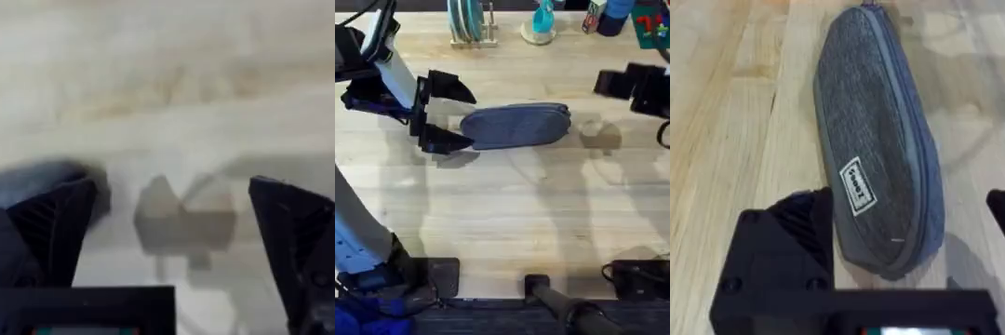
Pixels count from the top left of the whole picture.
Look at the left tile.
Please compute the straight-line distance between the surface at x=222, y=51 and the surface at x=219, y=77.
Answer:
about 27 millimetres
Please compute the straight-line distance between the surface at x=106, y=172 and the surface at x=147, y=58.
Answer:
about 123 millimetres
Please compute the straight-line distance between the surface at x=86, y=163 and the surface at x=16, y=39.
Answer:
about 167 millimetres
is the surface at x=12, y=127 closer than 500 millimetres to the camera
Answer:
yes
